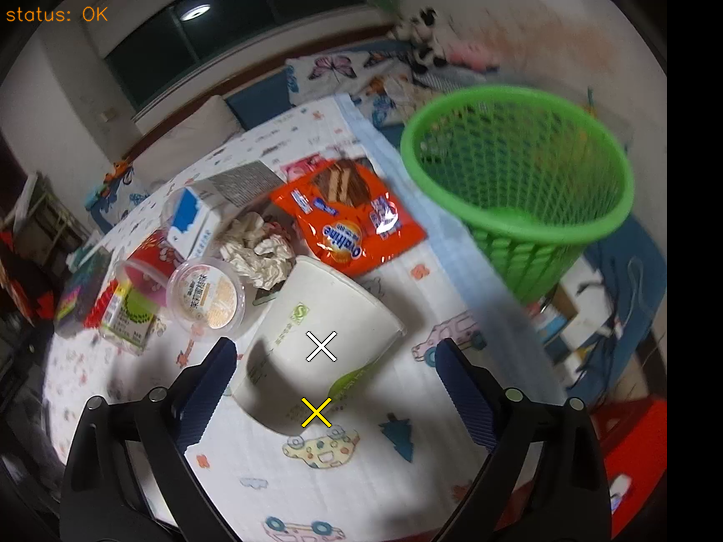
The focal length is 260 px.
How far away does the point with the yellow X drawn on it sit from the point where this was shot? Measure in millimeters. 114 millimetres.
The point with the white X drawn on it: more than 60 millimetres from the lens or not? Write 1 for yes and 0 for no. 1
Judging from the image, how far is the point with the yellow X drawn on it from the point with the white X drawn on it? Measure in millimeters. 37 millimetres.
